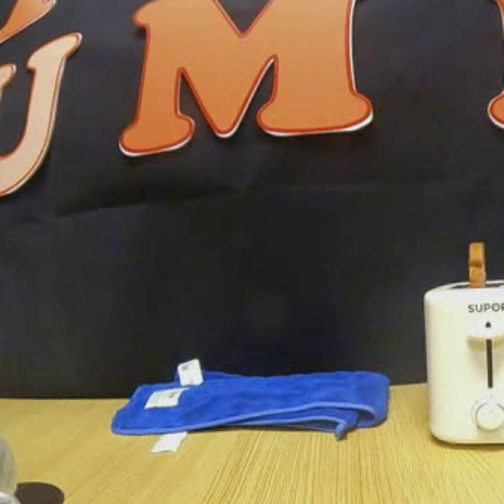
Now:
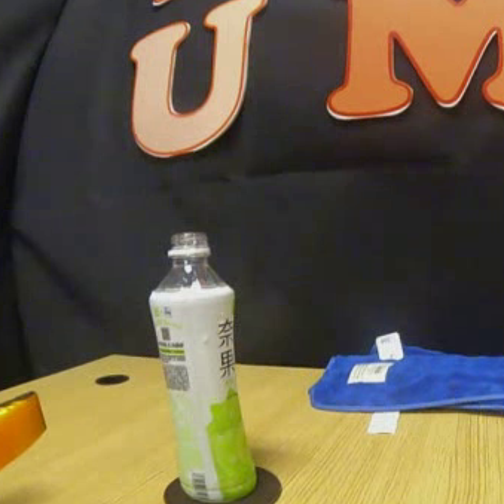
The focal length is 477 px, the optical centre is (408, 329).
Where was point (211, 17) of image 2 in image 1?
[33, 58]
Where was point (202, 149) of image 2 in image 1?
[15, 191]
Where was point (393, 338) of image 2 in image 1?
[193, 364]
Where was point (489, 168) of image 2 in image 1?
[262, 193]
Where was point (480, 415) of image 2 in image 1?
[259, 430]
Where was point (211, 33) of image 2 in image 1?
[31, 75]
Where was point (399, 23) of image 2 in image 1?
[187, 58]
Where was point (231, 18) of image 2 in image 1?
[48, 60]
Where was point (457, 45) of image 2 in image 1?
[237, 75]
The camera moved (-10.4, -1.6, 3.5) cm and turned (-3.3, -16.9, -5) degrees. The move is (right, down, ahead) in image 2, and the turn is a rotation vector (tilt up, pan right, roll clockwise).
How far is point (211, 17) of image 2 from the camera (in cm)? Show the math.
Same point in image 1: (33, 58)
Lens distortion: too large to triangulate
Depth: about 59.1 cm
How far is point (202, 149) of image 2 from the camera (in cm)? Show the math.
Same point in image 1: (15, 191)
Lens distortion: too large to triangulate
Depth: about 66.4 cm
